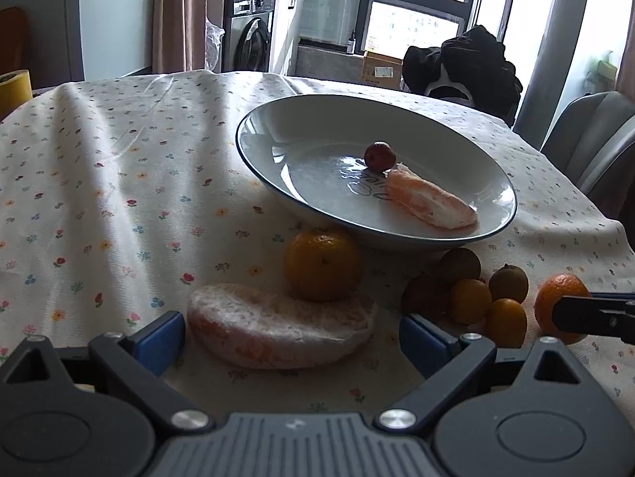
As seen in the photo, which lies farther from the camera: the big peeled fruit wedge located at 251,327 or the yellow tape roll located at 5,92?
the yellow tape roll
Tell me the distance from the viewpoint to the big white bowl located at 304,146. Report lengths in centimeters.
28.1 cm
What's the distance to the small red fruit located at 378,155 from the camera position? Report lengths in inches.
10.3 in
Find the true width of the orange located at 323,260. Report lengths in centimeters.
3.7 cm
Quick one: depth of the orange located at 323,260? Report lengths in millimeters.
158 mm
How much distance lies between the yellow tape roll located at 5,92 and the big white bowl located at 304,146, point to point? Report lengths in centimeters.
37.9 cm
